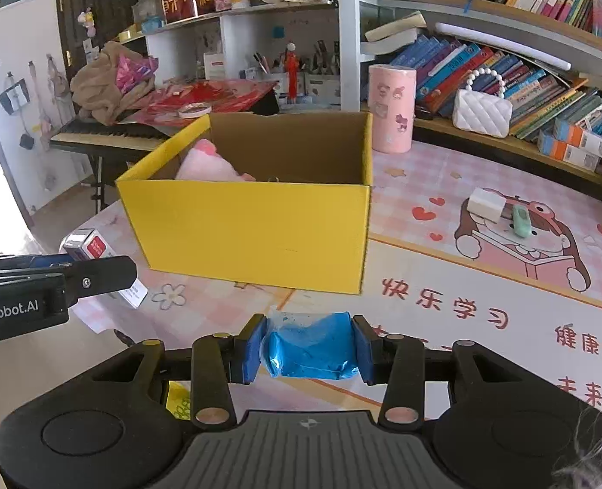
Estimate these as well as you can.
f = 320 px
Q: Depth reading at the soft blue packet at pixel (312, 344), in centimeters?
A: 11.9 cm
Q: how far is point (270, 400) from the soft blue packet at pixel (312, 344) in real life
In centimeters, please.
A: 13.8 cm
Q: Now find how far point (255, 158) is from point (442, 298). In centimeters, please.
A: 32.3 cm
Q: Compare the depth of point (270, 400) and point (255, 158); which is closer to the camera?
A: point (270, 400)
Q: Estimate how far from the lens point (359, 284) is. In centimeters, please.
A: 29.7 cm
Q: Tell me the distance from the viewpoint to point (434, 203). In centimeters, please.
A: 43.4 cm
